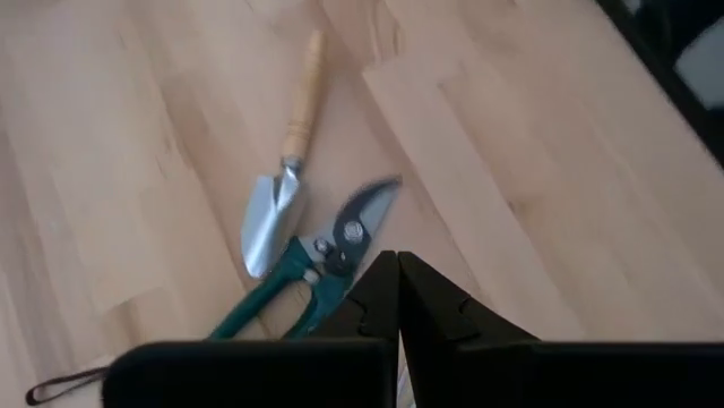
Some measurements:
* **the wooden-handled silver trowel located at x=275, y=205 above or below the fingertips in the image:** above
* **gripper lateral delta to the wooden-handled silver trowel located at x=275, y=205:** 71 mm left
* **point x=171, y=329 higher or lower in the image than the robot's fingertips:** lower
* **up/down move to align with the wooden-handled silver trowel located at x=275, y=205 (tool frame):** 28 mm down
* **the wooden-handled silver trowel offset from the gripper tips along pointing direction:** 135 mm
